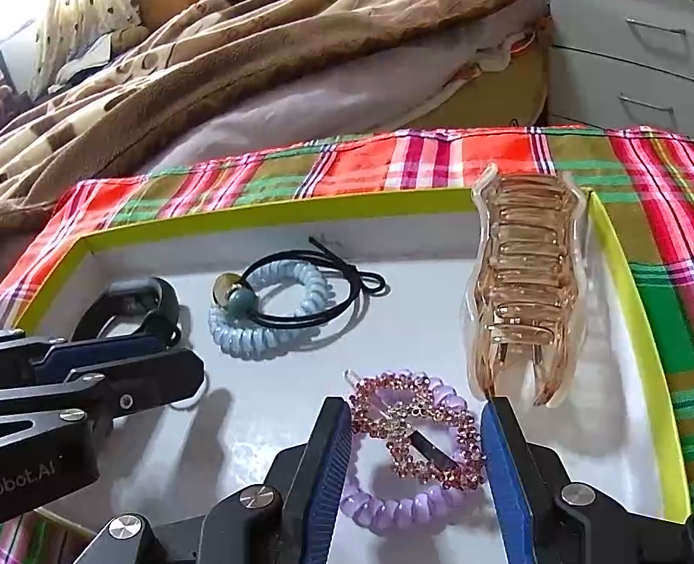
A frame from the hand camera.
**Please determine how far apart the point at (481, 170) and the point at (447, 238) are. I need it in metres.**
about 0.068 m

**Find the depth of the point at (433, 350). I need it in metres.**
about 0.162 m

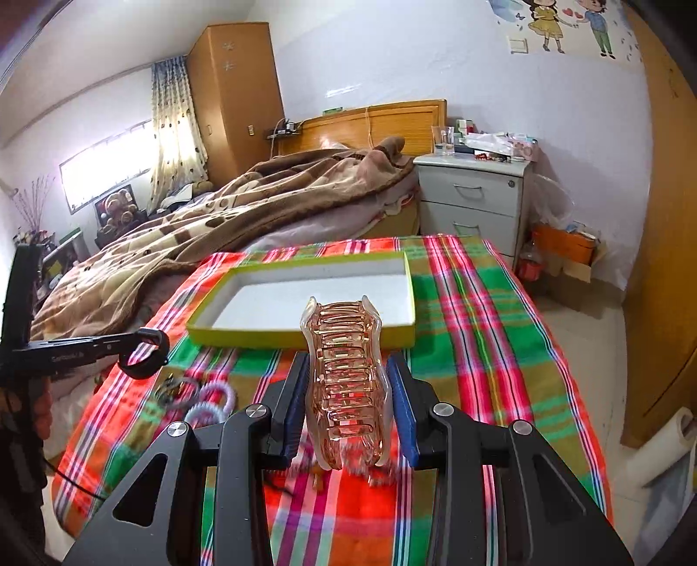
**Please determine how far apart the point at (265, 141) and the point at (479, 308) are. I need it in metres.**
about 2.202 m

**Find the depth of the point at (233, 103). I need it in metres.**
about 1.586 m

